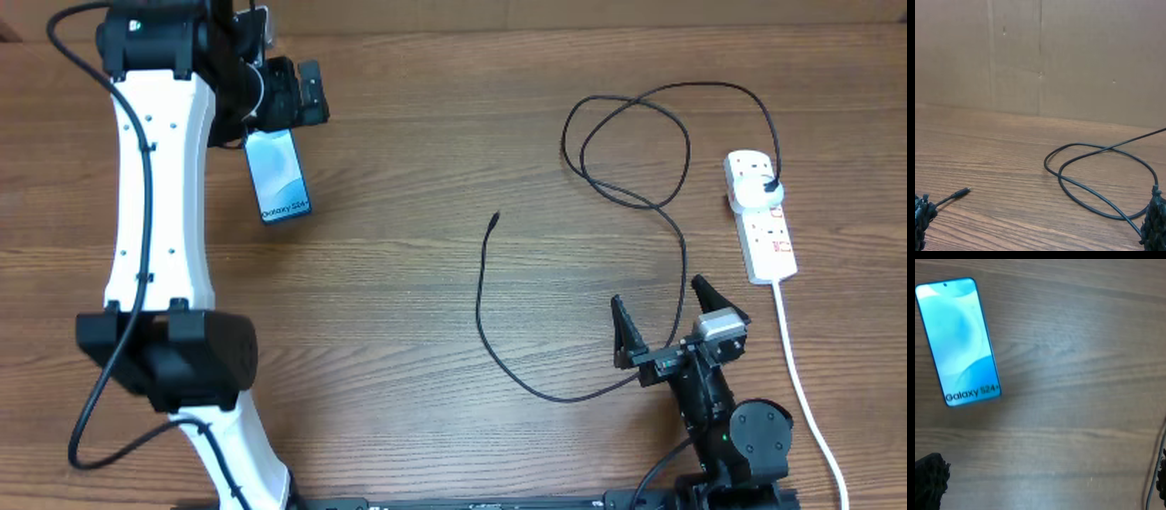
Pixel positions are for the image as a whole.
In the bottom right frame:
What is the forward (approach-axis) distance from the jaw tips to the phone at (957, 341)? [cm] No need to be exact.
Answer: 21 cm
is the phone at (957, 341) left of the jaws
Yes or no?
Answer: yes
